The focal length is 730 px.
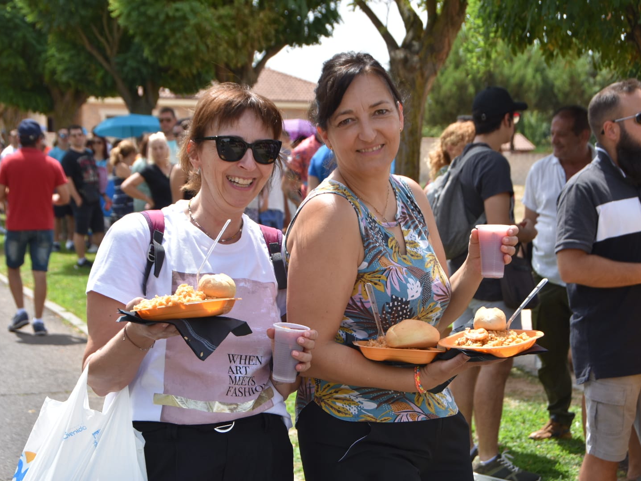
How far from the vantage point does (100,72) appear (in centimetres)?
2439

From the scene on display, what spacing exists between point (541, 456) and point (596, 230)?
2.02 m

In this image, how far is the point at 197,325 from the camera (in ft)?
6.55

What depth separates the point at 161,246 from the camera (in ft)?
7.52

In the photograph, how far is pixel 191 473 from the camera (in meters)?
2.22

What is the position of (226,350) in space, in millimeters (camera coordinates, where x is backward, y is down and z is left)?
(-2309, 347, 298)

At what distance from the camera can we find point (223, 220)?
2469 mm

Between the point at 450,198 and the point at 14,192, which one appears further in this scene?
the point at 14,192

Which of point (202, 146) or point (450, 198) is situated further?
point (450, 198)

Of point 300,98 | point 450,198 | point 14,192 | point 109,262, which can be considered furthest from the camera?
point 300,98

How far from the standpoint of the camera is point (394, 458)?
227cm

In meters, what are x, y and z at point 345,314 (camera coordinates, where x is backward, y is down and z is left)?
(-2.36, 0.24, -0.08)

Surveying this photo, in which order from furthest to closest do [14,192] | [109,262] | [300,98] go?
[300,98] > [14,192] > [109,262]

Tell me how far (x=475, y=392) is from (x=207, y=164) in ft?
9.25

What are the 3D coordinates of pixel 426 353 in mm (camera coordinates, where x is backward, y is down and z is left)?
(-2211, 343, -321)

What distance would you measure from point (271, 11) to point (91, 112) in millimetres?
40772

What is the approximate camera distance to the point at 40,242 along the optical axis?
8.59 metres

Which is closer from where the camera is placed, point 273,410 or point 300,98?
point 273,410

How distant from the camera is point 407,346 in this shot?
2196mm

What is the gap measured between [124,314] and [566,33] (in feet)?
15.2

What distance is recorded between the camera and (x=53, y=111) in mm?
33301

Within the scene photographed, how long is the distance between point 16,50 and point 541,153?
28.6 meters

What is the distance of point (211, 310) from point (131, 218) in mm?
524
